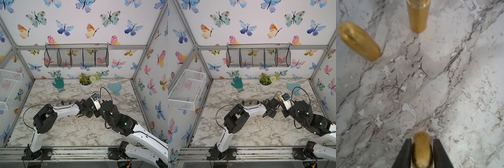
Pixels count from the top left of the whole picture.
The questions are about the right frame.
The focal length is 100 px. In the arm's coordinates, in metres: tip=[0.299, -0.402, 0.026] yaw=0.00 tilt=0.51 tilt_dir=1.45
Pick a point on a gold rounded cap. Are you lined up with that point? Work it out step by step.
Gold rounded cap: pixel (421, 151)
Spot straight below the gripper: (421, 142)
Offset right in the image ~ -0.001 m
Offset up in the image ~ 0.001 m
Image right, in the arm's axes = (cos(yaw), sin(yaw)) = (cos(0.00), sin(0.00)) = (1.000, 0.000)
Image up, in the arm's axes = (-sin(yaw), cos(yaw)) = (0.000, 1.000)
Move = offset right * image right + offset up * image up = -0.001 * (1.000, 0.000) + 0.001 * (0.000, 1.000) = (-0.001, 0.001) m
Goal = tip + move = (0.299, -0.402) + (-0.001, 0.001) = (0.298, -0.401) m
Distance to move = sqrt((-0.001)**2 + 0.001**2) = 0.001 m
Lined up (within 0.02 m)? 0.001 < 0.02, so yes
